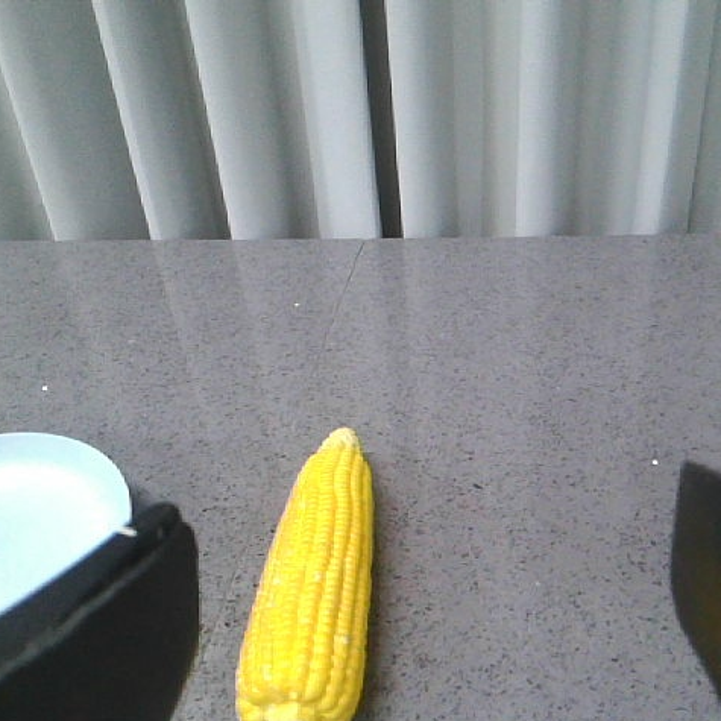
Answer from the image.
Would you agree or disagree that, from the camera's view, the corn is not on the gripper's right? Agree.
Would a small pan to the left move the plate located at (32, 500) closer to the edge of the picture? No.
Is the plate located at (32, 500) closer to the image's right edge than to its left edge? No.
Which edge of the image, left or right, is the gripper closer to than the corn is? Right.
